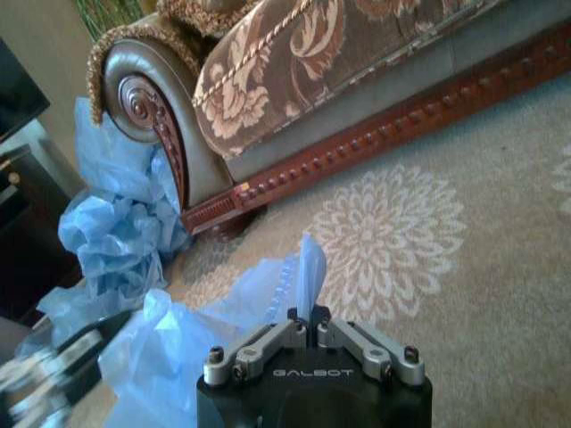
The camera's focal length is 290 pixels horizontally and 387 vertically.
Of the spot at x=347, y=89 and the spot at x=487, y=317, the one farther from the camera is the spot at x=347, y=89.
The vector from the spot at x=347, y=89 to the spot at x=186, y=217 has a length of 67.6 cm.
The spot at x=429, y=243 has a depth from the camera of 64.0 cm.
Looking at the spot at x=477, y=157 and the spot at x=186, y=217, the one further back is the spot at x=186, y=217.
The camera sees the spot at x=395, y=159 at a depth of 88.4 cm.
Along the camera's viewing axis, the spot at x=121, y=216 is 116.7 cm out.
The spot at x=487, y=317 lies at a distance from the spot at x=121, y=216 of about 122.8 cm.
